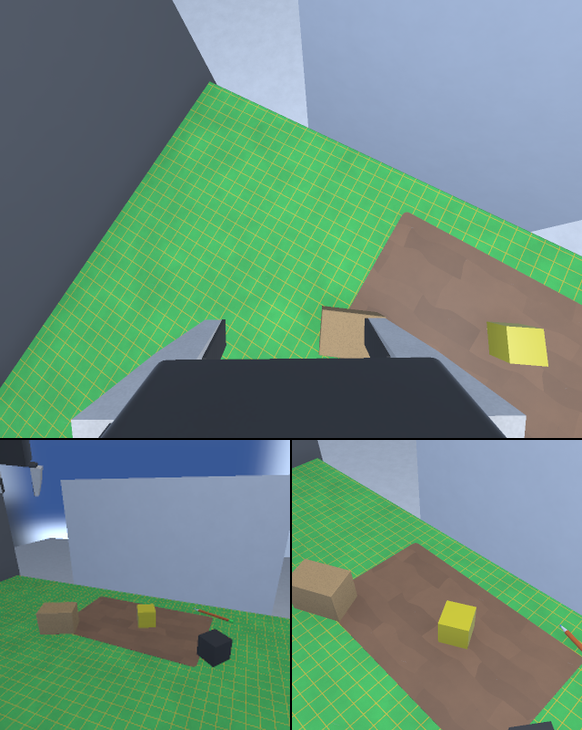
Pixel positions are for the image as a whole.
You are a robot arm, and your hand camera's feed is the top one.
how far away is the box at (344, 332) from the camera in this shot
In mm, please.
355mm
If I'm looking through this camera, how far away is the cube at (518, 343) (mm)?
346mm
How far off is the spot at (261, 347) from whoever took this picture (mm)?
417mm
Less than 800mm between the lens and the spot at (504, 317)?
yes
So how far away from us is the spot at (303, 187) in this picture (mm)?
464mm
